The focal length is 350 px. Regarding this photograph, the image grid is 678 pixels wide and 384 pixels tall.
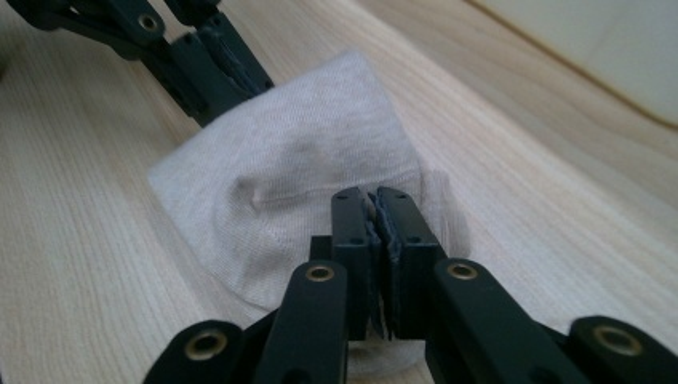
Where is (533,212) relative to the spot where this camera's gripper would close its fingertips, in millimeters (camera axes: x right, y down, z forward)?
(61, 1, 13)

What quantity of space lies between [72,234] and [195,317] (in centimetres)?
6.4

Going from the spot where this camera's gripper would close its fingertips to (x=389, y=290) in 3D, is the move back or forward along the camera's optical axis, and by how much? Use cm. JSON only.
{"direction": "back", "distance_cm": 3.8}

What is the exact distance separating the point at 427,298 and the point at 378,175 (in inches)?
1.52

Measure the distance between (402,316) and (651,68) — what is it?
0.136 metres

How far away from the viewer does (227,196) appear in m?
0.094

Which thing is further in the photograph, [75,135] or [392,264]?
[75,135]

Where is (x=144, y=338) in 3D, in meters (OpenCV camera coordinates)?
(-0.064, 0.048, 0.114)

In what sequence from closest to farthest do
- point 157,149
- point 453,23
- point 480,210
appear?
point 480,210, point 157,149, point 453,23

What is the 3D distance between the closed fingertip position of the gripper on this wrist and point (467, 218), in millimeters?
39

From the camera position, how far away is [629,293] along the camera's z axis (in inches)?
4.32

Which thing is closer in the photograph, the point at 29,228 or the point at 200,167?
the point at 200,167

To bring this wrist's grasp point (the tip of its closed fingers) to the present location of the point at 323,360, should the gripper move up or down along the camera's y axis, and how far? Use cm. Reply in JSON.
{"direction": "down", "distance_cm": 1.6}

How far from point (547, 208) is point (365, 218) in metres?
0.079

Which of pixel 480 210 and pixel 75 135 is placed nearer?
pixel 480 210

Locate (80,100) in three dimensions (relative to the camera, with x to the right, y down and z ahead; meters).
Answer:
(-0.125, -0.045, 0.168)

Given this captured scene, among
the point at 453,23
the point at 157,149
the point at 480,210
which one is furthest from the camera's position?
the point at 453,23

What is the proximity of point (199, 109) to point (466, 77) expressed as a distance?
115 millimetres

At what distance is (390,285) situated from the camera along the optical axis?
2.87 inches

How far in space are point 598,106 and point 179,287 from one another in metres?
0.180

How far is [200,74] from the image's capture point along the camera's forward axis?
0.122m

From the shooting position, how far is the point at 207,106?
12.6 centimetres

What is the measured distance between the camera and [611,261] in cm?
11.5

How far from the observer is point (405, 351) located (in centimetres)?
8.9

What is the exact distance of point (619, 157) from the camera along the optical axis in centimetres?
13.3

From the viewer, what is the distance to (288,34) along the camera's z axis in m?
0.179

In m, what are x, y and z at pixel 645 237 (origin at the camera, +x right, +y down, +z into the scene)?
(0.105, 0.016, 0.118)
